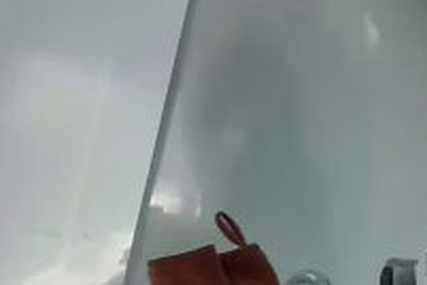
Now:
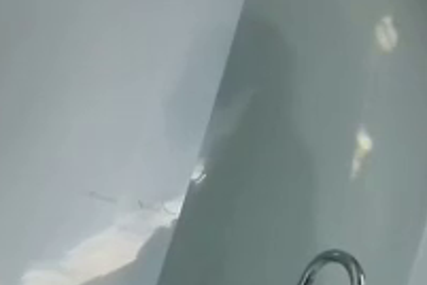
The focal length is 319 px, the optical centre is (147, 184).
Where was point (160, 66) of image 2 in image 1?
[97, 96]
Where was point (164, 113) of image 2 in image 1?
[105, 143]
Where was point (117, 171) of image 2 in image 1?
[60, 205]
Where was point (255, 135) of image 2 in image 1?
[227, 152]
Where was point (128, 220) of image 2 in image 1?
[74, 253]
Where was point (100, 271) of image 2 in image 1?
out of view
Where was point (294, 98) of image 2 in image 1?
[267, 111]
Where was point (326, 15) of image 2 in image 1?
[296, 21]
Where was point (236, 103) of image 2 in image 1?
[202, 122]
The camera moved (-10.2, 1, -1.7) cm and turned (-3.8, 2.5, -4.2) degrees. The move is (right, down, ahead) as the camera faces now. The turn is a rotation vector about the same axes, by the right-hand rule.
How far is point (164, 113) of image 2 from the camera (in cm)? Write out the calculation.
In image 1: (105, 143)
Lens distortion: small
With the camera's turn undone = (105, 143) rotated by (3.8, -2.5, 4.2) degrees = (94, 117)
Shift in x = 94 - 164 = -70 px
Pixels from centre = 94 - 147 = -53 px
Depth = (focal length * move right - pixels from centre * move ahead) / shift = (319 * (-10.2) - (-53) * (-1.7)) / (-70) = (-3253.8 - 90.1) / (-70) = -3343.9 / (-70) = 47.8 cm
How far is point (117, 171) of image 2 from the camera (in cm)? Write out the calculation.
In image 1: (60, 205)
Lens distortion: small
With the camera's turn undone = (60, 205) rotated by (3.8, -2.5, 4.2) degrees = (44, 177)
Shift in x = 44 - 117 = -73 px
Pixels from centre = 44 - 147 = -103 px
Depth = (focal length * move right - pixels from centre * move ahead) / shift = (319 * (-10.2) - (-103) * (-1.7)) / (-73) = (-3253.8 - 175.1) / (-73) = -3428.9 / (-73) = 47.0 cm
